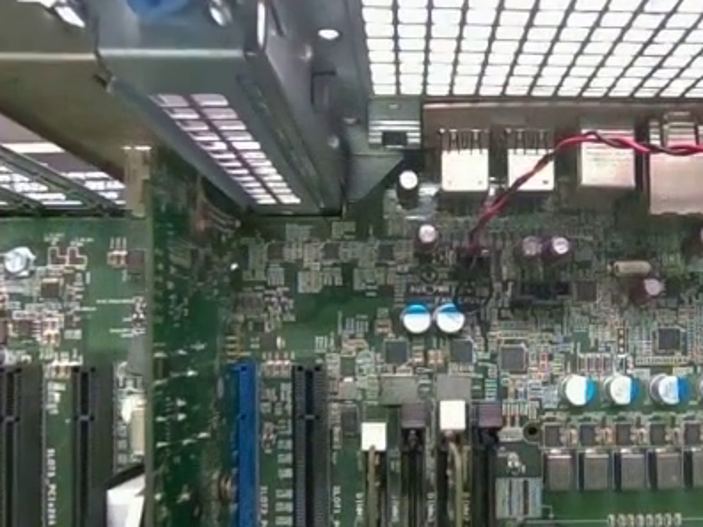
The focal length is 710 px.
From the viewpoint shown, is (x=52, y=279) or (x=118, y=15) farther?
(x=52, y=279)

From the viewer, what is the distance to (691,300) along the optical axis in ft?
0.643

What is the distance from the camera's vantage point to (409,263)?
204mm

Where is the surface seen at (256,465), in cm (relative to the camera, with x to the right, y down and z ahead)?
(-2.7, 5.8, 20.0)

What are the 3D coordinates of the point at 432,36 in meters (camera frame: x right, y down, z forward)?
(0.016, -0.044, 0.140)

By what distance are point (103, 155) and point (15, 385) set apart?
9.0cm

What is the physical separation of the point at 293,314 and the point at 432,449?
5.5 centimetres

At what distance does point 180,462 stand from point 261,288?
7.0 cm

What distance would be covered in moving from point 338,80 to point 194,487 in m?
0.095

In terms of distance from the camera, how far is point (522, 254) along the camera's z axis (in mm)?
192

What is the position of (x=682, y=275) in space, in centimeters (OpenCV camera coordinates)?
(9.7, 0.3, 19.7)

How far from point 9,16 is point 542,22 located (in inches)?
3.42

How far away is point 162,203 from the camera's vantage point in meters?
0.144

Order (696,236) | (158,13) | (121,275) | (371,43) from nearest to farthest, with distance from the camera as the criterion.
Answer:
(158,13) → (371,43) → (696,236) → (121,275)

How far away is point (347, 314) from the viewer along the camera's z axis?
204 millimetres

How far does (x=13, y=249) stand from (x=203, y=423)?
0.302 ft

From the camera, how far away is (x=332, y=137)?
180 mm

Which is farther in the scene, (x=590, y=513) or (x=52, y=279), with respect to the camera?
(x=52, y=279)

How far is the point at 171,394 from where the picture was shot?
5.58 inches

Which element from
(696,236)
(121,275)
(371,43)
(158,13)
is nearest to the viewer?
(158,13)

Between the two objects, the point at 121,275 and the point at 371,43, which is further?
the point at 121,275

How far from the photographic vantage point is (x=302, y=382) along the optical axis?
0.193 meters

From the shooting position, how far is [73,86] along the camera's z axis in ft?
0.366
